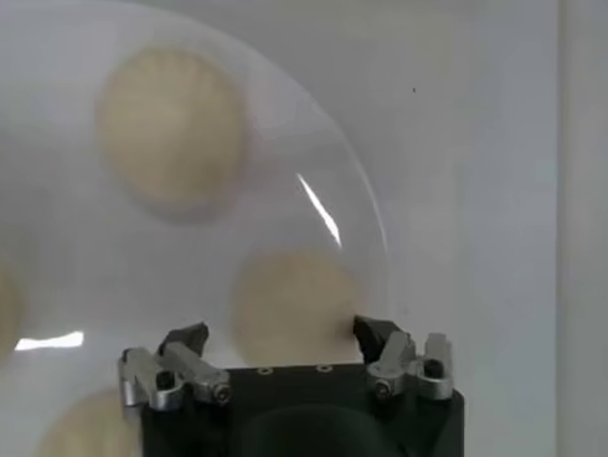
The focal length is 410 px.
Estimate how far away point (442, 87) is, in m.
0.306
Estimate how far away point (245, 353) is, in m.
0.248
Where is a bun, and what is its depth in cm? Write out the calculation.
Position in the image: (295, 304)
Edges: (232, 309), (356, 305)
Span in pixels = sqrt((356 - 232)**2 + (309 - 305)**2) = 124 px
Actual span ~ 8.2 cm
Distance from the camera = focal length * actual span / span in pixels = 410 * 8.2 / 124 = 27.1 cm
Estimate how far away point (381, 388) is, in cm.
14.8
